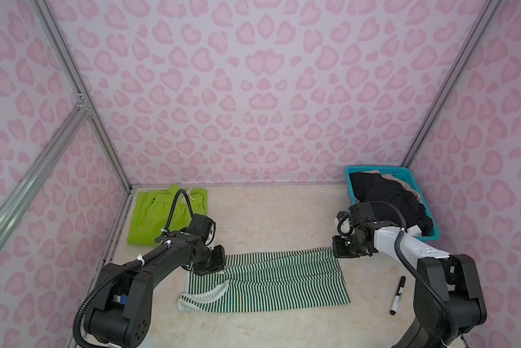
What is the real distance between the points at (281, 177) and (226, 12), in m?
0.645
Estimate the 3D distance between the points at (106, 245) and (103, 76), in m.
0.606
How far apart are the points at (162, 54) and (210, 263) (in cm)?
65.2
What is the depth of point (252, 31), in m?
0.827
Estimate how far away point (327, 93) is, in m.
0.963
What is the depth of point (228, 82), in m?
0.938
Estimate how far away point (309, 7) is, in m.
0.785
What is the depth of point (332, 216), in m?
1.130
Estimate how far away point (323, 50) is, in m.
0.864
